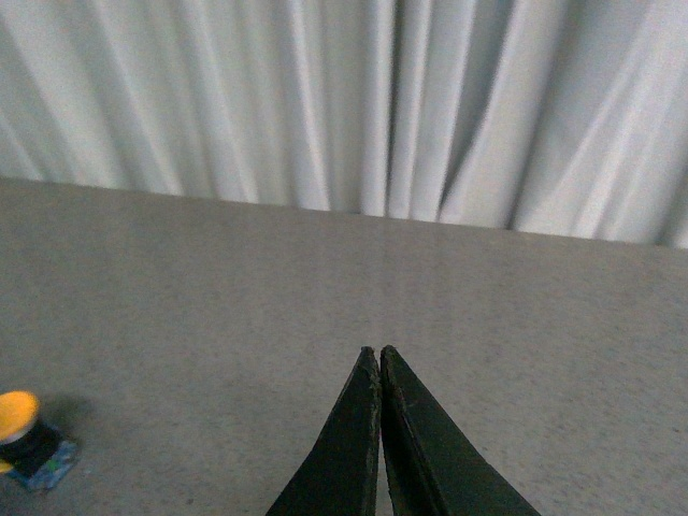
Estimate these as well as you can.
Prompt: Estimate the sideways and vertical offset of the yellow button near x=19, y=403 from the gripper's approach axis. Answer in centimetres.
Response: left: 22.6 centimetres; down: 15.4 centimetres

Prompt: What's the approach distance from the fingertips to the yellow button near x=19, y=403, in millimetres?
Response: roughly 122 millimetres

